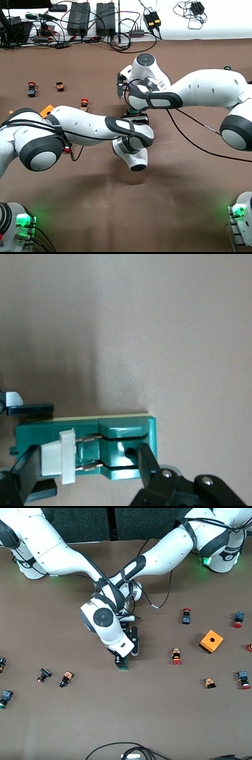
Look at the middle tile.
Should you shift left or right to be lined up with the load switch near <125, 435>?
Right.
